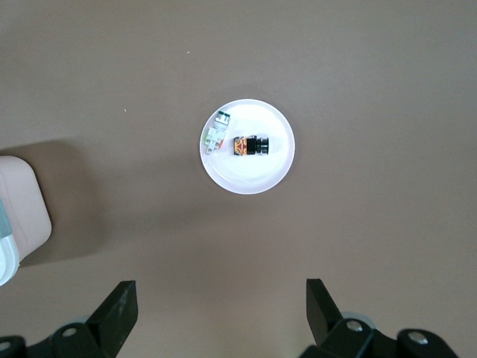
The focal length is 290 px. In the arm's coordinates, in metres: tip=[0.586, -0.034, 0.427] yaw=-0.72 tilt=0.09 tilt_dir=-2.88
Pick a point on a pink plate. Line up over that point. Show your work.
Pink plate: at (248, 174)
Spot straight below the gripper: (243, 169)
Error right in the picture: about 0.011 m
Error up in the picture: about -0.009 m
Picture right, in the arm's axes = (cos(yaw), sin(yaw)) = (cos(-0.72), sin(-0.72)) = (0.752, -0.659)
Picture up, in the arm's axes = (-sin(yaw), cos(yaw)) = (0.659, 0.752)
Move = error right * picture right + error up * picture up = 0.011 * (0.752, -0.659) + (-0.009) * (0.659, 0.752) = (0.002, -0.014) m
New position = tip + move = (0.586, -0.034) + (0.002, -0.014) = (0.588, -0.048) m
Length of the move = sqrt(0.002^2 + (-0.014)^2) = 0.014 m
Lined up to begin with (within 0.02 m)? 0.014 < 0.02, so yes
